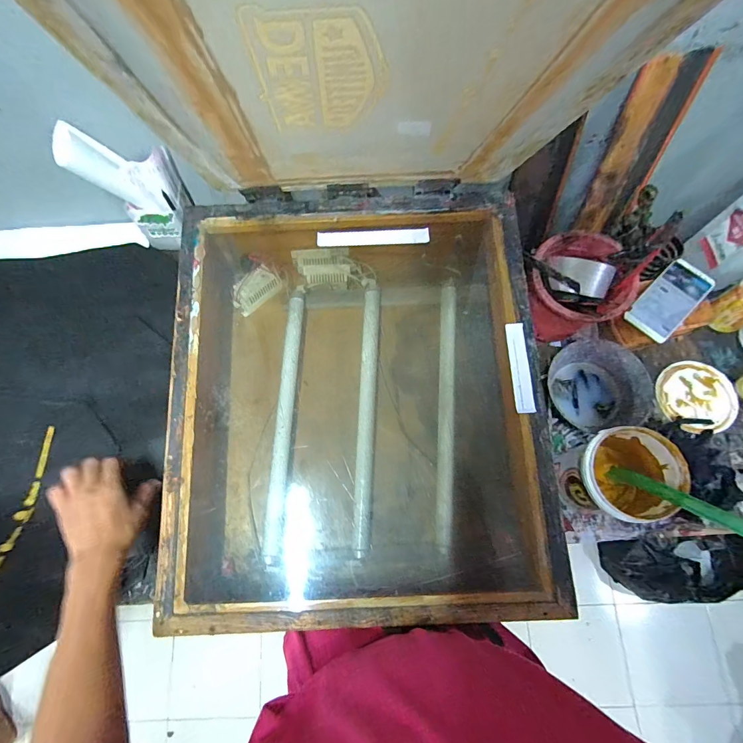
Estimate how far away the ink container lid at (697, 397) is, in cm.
63.2
